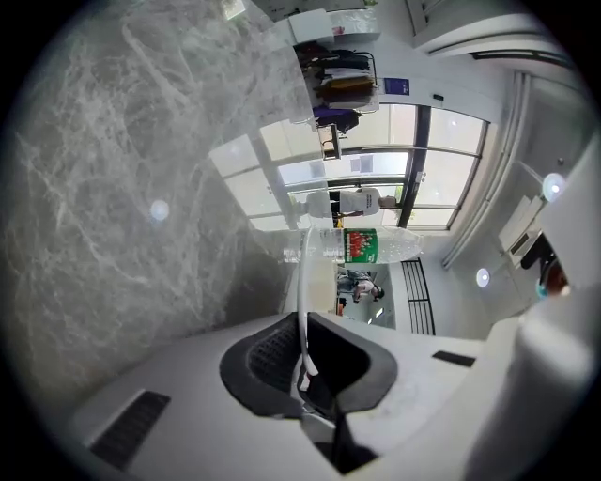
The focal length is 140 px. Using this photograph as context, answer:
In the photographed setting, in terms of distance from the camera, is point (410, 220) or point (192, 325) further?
point (410, 220)

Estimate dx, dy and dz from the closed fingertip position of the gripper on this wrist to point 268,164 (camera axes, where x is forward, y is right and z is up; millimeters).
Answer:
(34, -47, 138)

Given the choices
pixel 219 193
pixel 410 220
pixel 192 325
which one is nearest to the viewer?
pixel 192 325

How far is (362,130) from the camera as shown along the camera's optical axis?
2398mm

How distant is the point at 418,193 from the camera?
310.1 centimetres

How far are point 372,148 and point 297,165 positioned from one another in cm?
341.4

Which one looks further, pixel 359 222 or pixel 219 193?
pixel 359 222

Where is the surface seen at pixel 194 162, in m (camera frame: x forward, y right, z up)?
(0.066, -0.064, 0.047)

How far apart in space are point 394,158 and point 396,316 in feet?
13.900

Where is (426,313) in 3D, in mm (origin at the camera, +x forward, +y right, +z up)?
(3250, 3816, -2241)

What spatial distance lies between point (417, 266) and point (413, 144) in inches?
155.56

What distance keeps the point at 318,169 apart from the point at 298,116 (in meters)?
0.190

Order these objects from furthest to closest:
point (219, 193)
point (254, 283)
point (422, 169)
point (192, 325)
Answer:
point (422, 169), point (254, 283), point (219, 193), point (192, 325)

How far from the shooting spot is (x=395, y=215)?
12.449 ft

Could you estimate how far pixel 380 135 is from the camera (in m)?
2.389

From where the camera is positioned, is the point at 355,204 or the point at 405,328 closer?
the point at 355,204

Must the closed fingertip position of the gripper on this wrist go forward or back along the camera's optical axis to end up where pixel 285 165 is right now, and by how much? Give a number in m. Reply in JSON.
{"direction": "forward", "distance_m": 0.077}

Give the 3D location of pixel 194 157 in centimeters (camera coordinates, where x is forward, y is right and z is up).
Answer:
(6.5, -6.4, 5.0)

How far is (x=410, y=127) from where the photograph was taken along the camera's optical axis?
205.1 centimetres

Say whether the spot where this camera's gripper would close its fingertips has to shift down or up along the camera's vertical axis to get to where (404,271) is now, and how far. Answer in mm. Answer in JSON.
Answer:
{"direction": "down", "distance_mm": 1001}

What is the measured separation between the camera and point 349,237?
231mm

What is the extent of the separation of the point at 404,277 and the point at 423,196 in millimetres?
2644

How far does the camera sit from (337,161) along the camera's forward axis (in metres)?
3.033

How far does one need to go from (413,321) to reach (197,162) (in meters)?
5.271

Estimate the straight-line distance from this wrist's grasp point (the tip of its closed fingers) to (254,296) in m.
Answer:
0.054

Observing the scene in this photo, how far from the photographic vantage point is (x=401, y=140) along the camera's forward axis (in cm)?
232.5

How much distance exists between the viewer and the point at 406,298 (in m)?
3.646
